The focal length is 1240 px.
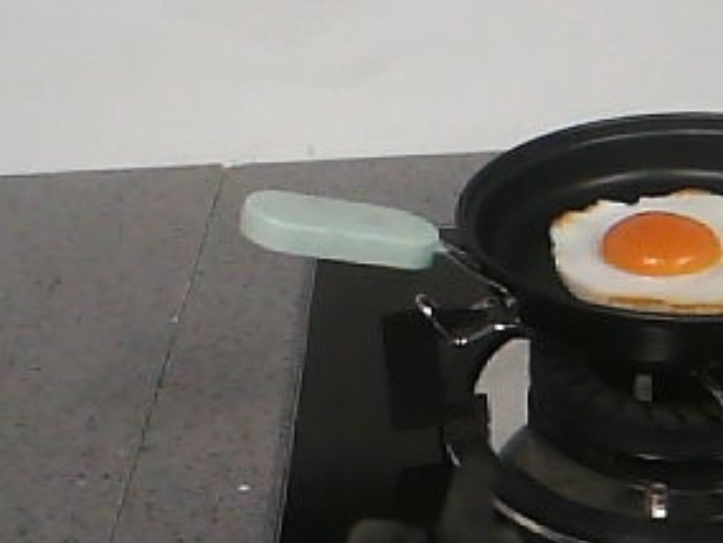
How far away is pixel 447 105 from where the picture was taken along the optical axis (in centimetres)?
70.2

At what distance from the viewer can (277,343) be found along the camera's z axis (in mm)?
552

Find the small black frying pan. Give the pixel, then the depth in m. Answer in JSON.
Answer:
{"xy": [698, 222], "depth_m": 0.448}

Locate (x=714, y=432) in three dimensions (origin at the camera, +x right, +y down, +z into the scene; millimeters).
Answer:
(118, 54, 408)

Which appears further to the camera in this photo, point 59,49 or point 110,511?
point 59,49

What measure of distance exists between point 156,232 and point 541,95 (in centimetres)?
22.6

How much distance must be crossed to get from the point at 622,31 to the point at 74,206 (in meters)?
0.31

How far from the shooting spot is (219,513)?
452 mm

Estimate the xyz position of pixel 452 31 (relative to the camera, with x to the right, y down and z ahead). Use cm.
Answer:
(5.0, -13.0, 68.0)

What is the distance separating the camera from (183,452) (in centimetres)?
48.7

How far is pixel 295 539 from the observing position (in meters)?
0.43

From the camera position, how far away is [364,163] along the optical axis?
71.3 cm

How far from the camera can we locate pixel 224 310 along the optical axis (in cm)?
58.0

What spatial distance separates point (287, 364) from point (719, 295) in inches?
7.91

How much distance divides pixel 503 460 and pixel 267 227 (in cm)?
12.7

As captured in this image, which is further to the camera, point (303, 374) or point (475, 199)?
point (303, 374)

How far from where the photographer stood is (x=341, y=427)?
487 millimetres

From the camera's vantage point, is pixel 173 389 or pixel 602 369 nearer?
pixel 602 369
